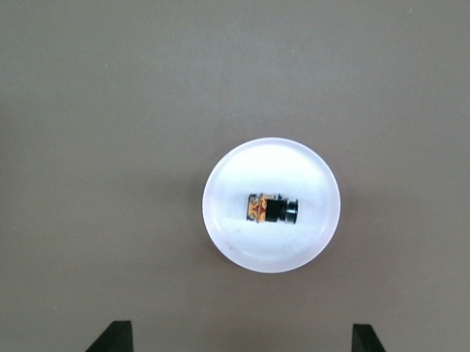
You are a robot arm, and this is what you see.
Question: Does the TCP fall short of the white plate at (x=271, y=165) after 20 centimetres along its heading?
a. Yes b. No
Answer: a

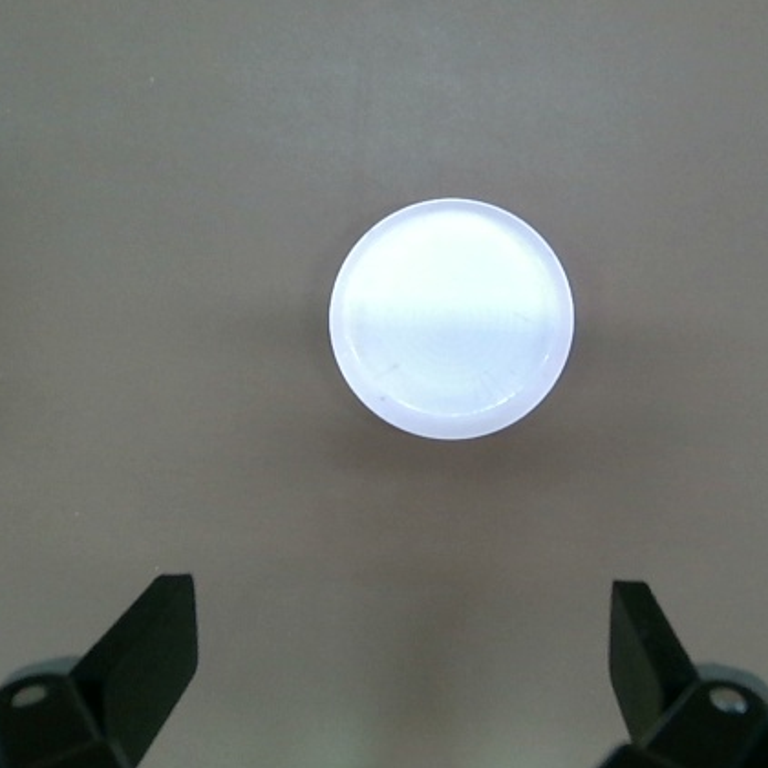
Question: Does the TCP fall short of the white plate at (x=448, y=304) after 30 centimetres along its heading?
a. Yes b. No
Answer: a

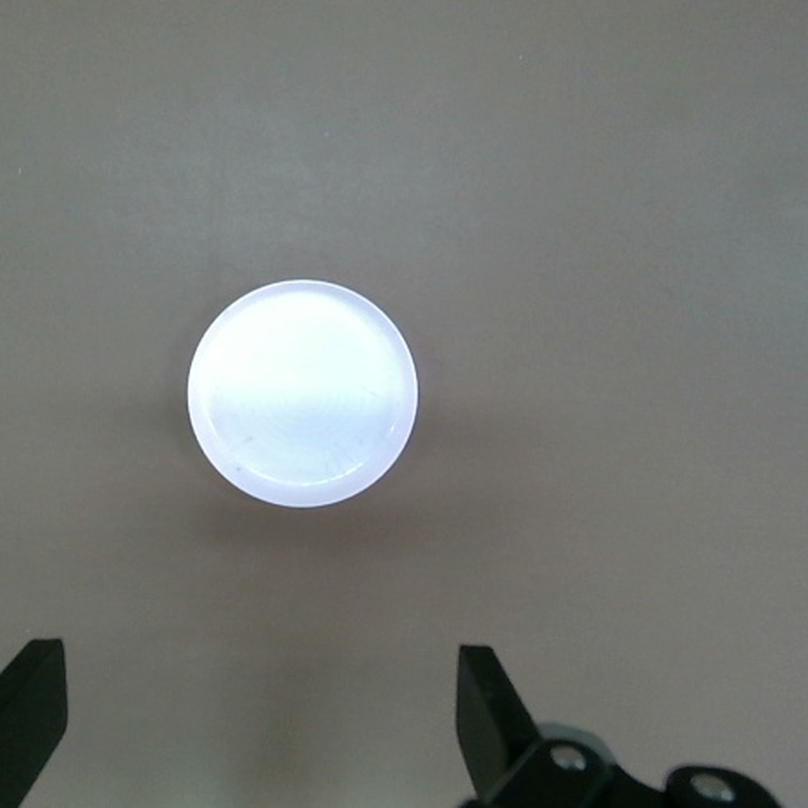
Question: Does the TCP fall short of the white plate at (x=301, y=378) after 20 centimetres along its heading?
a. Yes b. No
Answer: a

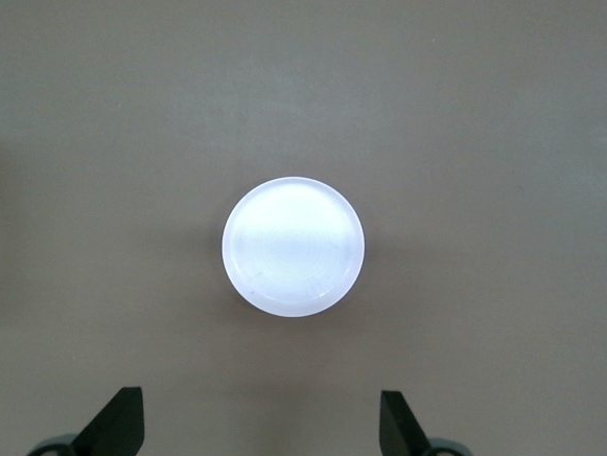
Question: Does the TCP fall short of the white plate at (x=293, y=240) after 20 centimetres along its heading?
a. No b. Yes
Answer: b

